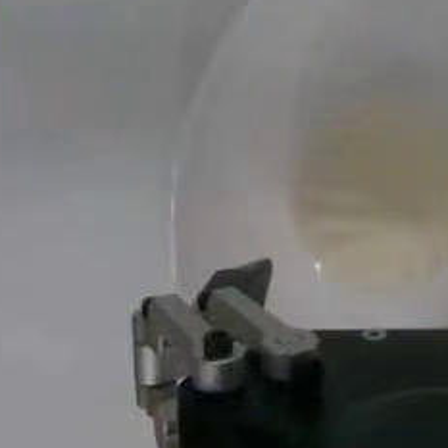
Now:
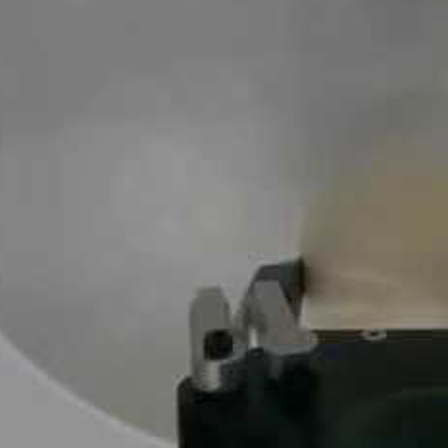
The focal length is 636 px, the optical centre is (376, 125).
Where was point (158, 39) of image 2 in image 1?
[364, 196]
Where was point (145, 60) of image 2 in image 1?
[352, 210]
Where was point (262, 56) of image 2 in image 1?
[434, 219]
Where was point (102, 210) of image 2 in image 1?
[296, 314]
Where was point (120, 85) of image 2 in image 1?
[330, 225]
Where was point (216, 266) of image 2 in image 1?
hidden
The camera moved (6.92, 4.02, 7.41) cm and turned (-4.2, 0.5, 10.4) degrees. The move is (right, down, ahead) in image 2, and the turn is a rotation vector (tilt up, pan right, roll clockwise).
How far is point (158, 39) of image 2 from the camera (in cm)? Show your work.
In image 1: (364, 196)
Lens distortion: small
Corrected for the turn = (364, 196) rotated by (4.2, -0.5, -10.4) degrees = (367, 151)
Parallax in x = 367 - 158 = 209 px
Pixels from centre = 367 - 376 = -9 px
Depth = (focal length · move right - pixels from centre · move ahead) / parallax = (636 · 6.92 - (-9) · 7.41) / 209 = (4401.12 - (-66.69)) / 209 = 4467.81 / 209 = 21.4 cm
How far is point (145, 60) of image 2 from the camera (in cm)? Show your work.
In image 1: (352, 210)
Lens distortion: small
Corrected for the turn = (352, 210) rotated by (4.2, -0.5, -10.4) degrees = (358, 167)
Parallax in x = 358 - 145 = 213 px
Pixels from centre = 358 - 376 = -18 px
Depth = (focal length · move right - pixels from centre · move ahead) / parallax = (636 · 6.92 - (-18) · 7.41) / 213 = (4401.12 - (-133.38)) / 213 = 4534.5 / 213 = 21.3 cm
